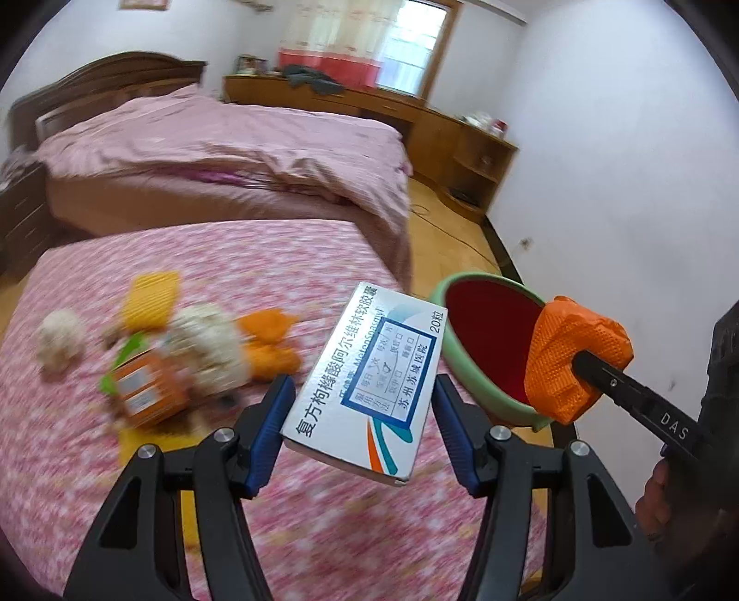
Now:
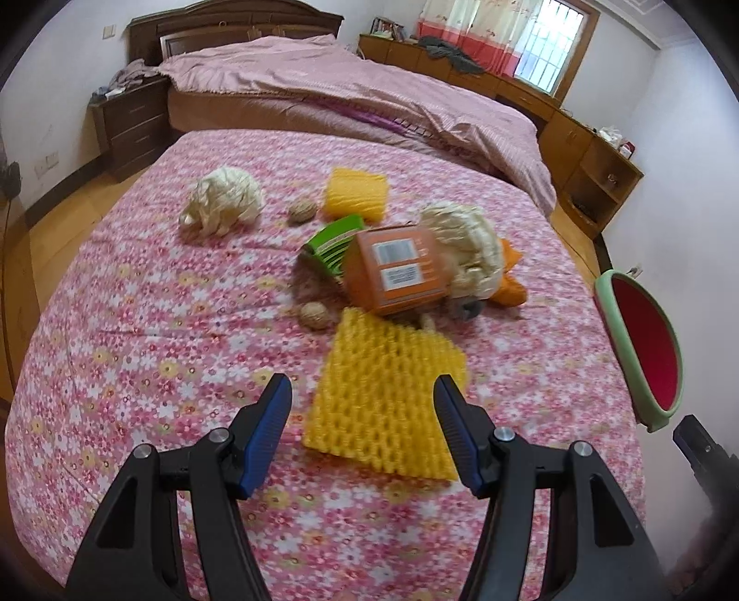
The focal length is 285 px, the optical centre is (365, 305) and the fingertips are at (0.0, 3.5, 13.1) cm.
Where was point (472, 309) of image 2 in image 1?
[231, 398]
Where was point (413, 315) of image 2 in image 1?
[180, 417]
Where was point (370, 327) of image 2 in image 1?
[139, 439]
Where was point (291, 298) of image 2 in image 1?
[110, 416]
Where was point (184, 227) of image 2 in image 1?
[41, 368]
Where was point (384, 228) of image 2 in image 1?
[130, 360]
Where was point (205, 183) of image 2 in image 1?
[41, 334]
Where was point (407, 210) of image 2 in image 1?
[197, 301]
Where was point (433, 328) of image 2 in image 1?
[202, 423]
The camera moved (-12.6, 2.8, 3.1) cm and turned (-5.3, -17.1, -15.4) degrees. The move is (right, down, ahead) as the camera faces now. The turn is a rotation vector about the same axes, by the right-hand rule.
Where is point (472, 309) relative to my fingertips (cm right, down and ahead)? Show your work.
Same point in image 1: (231, 398)
Lens distortion: too large to triangulate
Estimated depth ≈ 18.5 cm
Right of the camera ≈ 7.3 cm
Down from the camera ≈ 0.2 cm
From the fingertips = (right, down, depth) − fingertips = (7.3, 0.2, 18.5) − (0.0, 3.5, 13.1) = (7.3, -3.3, 5.4) cm
Between the fingers? no
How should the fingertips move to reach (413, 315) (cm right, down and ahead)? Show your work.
Same point in image 1: (180, 417)
Lens distortion: too large to triangulate
Estimated depth ≈ 18.4 cm
Right of the camera = (x − centre x) × depth / focal length = (413 − 365) × 18.4 / 285 = 3.1 cm
Down from the camera = (y − centre y) × depth / focal length = (315 − 305) × 18.4 / 285 = 0.6 cm
From the fingertips = (right, down, depth) − fingertips = (3.1, 0.6, 18.4) − (0.0, 3.5, 13.1) = (3.1, -2.9, 5.3) cm
Between the fingers? no
